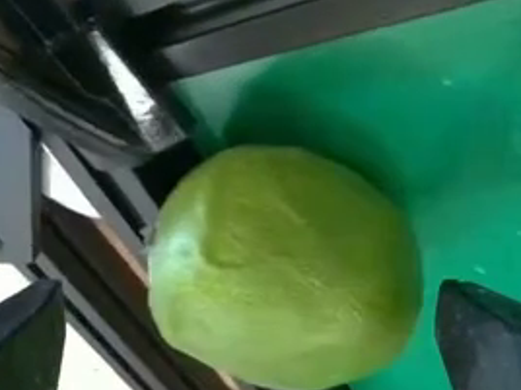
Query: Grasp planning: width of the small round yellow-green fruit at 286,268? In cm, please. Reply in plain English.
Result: 4.9 centimetres
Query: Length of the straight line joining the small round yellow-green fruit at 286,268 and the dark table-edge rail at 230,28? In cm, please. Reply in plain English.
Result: About 3.9 centimetres.
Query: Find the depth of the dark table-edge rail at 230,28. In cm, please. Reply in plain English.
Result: That's 9.5 centimetres.
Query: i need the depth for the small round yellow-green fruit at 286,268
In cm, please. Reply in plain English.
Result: 10.3 centimetres from the camera.
